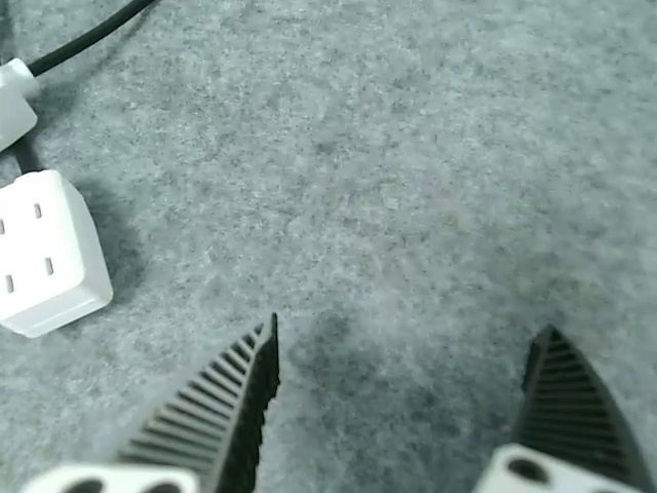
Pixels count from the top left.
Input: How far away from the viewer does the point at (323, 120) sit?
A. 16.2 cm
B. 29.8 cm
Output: A
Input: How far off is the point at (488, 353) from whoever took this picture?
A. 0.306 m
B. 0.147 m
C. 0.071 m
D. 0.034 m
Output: B
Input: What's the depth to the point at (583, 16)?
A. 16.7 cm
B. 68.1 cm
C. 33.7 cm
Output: A
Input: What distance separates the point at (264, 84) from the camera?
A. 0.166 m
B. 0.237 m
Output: A
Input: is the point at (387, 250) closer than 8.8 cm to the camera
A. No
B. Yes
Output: A
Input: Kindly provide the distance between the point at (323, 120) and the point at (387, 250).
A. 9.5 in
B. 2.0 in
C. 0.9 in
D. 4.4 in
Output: B
